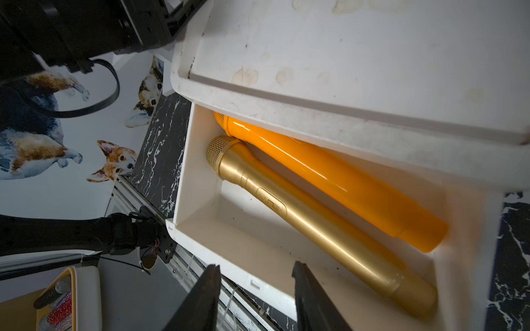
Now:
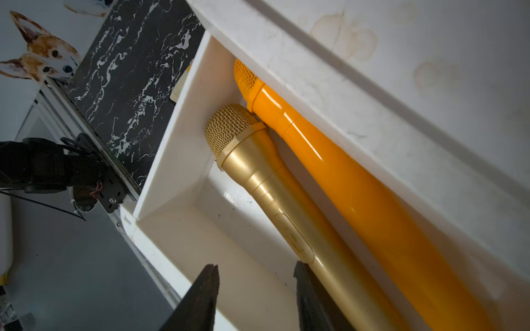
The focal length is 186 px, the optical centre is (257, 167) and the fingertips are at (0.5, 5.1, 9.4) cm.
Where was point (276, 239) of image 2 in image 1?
[274, 220]
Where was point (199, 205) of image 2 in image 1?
[219, 216]
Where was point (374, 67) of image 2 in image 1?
[258, 83]
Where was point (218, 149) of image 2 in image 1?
[213, 163]
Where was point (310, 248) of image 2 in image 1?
[282, 204]
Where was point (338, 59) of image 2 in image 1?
[245, 87]
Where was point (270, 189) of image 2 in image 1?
[248, 175]
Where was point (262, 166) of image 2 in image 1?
[241, 164]
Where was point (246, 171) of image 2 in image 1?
[233, 171]
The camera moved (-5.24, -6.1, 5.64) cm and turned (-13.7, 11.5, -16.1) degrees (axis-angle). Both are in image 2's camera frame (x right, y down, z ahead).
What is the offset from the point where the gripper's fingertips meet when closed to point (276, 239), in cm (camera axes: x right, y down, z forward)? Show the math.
Same point in image 1: (274, 220)
Lens distortion: small
Corrected for the turn = (274, 220) rotated by (13.7, -11.5, 16.1) degrees = (228, 172)
Parallax in y = 172 − 239 = -67 px
Pixels from centre = 172 − 167 = 5 px
Depth = (focal length × move down − pixels from centre × move ahead) ÷ parallax = (186 × (-6.1) − 5 × 5.64) ÷ (-67) = (-1134.6 − 28.2) ÷ (-67) = -1162.8 ÷ (-67) = 17.4 cm
Right of the camera ≈ 1.8 cm
Down from the camera ≈ 6.2 cm
Offset = (right, down, depth) − fingertips = (1.8, 6.2, 17.4) − (0.5, 5.1, 9.4) = (1.3, 1.1, 8.0) cm
If I closed now, would that point be between the fingertips? no
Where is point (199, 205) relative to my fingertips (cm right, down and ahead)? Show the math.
Same point in image 1: (219, 216)
Lens distortion: small
Corrected for the turn = (219, 216) rotated by (13.7, -11.5, 16.1) degrees = (173, 154)
Parallax in y = 154 − 205 = -51 px
Pixels from centre = 154 − 167 = -13 px
Depth = (focal length × move down − pixels from centre × move ahead) ÷ parallax = (186 × (-6.1) − (-13) × 5.64) ÷ (-51) = (-1134.6 − (-73.32)) ÷ (-51) = -1061.28 ÷ (-51) = 20.8 cm
Right of the camera ≈ -6.5 cm
Down from the camera ≈ 3.9 cm
Offset = (right, down, depth) − fingertips = (-6.5, 3.9, 20.8) − (0.5, 5.1, 9.4) = (-7.0, -1.2, 11.4) cm
If I closed now, would that point be between the fingertips? no
